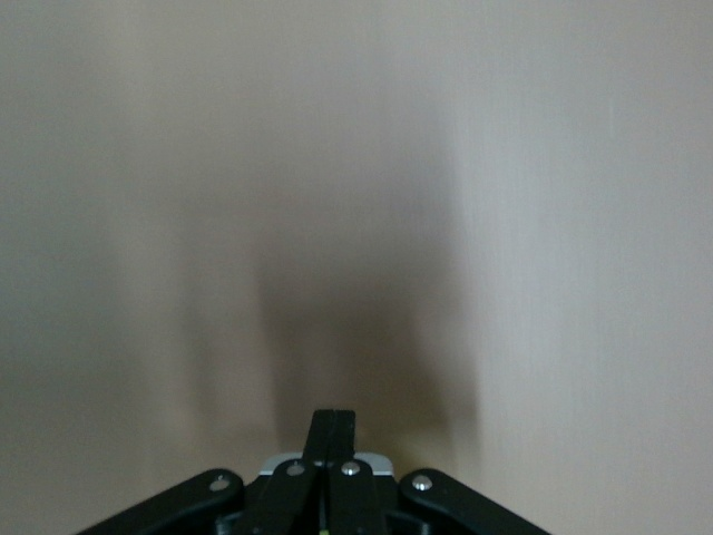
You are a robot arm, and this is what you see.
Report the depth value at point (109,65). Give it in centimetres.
15.6 cm

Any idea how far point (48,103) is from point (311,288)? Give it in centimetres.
12.1 cm

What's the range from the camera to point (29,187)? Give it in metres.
0.164 m

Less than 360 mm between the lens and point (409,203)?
Yep

